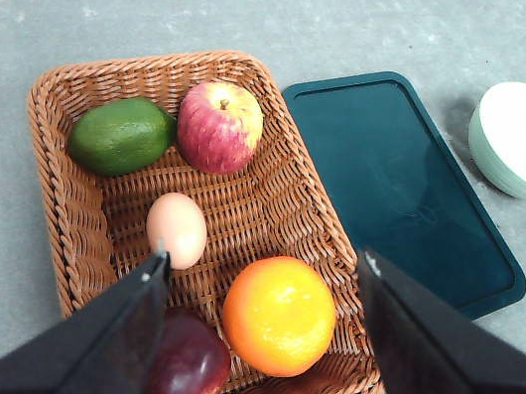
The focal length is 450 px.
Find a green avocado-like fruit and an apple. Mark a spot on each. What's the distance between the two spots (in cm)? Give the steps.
Green avocado-like fruit: pixel (122, 134), depth ≈ 34.3 cm
Apple: pixel (219, 126), depth ≈ 34.6 cm
Difference across the image ≈ 7.4 cm
Depth difference = 34.6 - 34.3 = 0.3 cm
Distance = √(difference across the image² + depth difference²) = √(7.4² + 0.3²) = 7.4 cm
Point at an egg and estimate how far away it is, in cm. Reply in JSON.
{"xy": [178, 229], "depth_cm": 32.7}
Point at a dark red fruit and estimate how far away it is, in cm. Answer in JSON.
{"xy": [188, 365], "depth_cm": 26.6}
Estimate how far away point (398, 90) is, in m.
0.521
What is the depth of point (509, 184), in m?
0.458
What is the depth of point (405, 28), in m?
0.590
